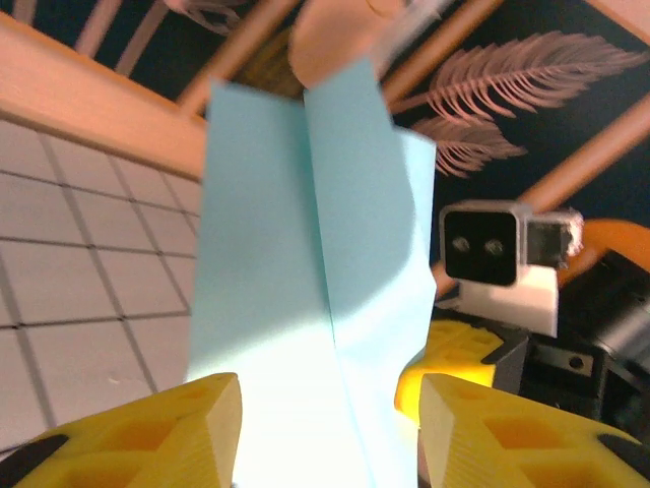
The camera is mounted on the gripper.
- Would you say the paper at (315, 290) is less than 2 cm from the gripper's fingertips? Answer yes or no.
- No.
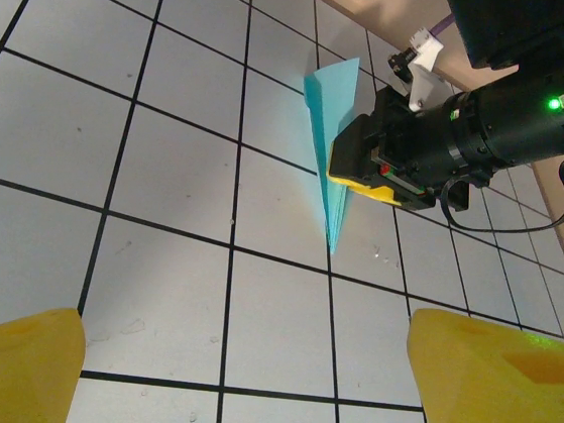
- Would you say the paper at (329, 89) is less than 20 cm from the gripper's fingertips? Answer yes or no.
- No.
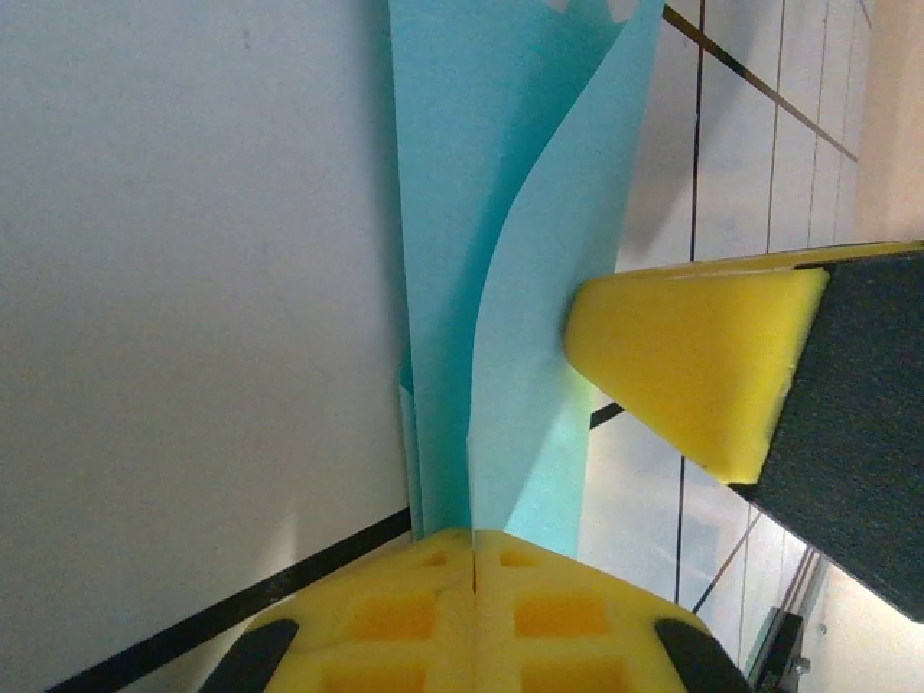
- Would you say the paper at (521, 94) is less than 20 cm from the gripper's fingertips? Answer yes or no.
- Yes.
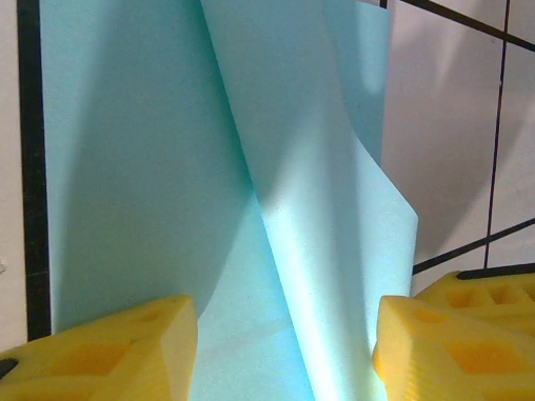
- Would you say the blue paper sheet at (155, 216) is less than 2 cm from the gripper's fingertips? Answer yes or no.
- No.
